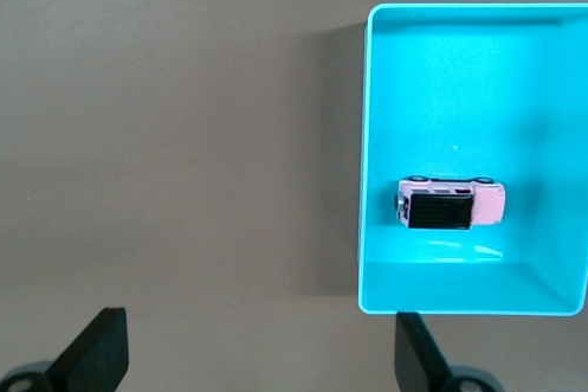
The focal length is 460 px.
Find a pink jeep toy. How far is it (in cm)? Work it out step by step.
Location: (427, 203)
Endpoints: (395, 201), (504, 203)
Apparent size = √((504 − 395)² + (203 − 201)²) = 109 px
True size ≈ 12.6 cm
Depth = focal length × true size ÷ apparent size = 460 × 12.6 ÷ 109 = 53.2 cm
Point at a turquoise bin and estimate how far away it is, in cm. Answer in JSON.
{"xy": [501, 90], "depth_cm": 53.4}
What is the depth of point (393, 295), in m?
0.518
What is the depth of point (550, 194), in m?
0.526
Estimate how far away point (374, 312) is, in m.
0.492
